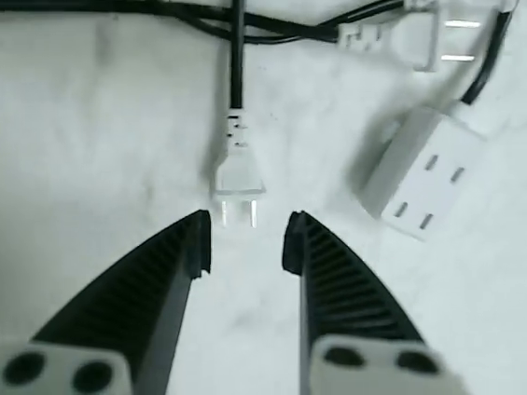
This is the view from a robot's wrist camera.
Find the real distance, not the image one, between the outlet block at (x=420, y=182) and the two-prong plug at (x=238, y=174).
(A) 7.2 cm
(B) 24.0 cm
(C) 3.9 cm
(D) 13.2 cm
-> A
